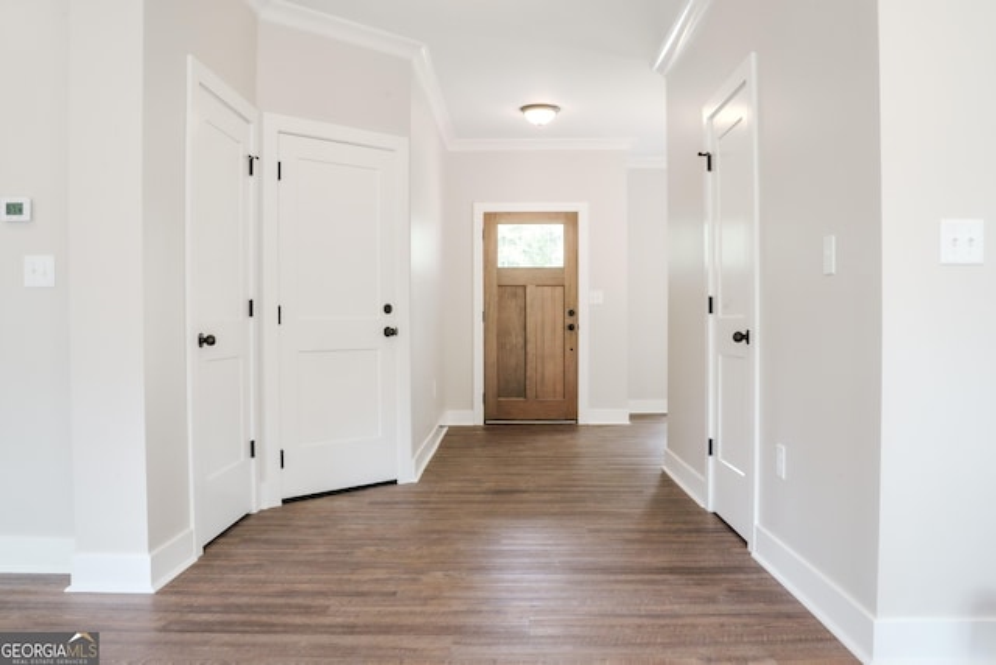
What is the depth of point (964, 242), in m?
1.645
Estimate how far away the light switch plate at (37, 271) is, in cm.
230.5
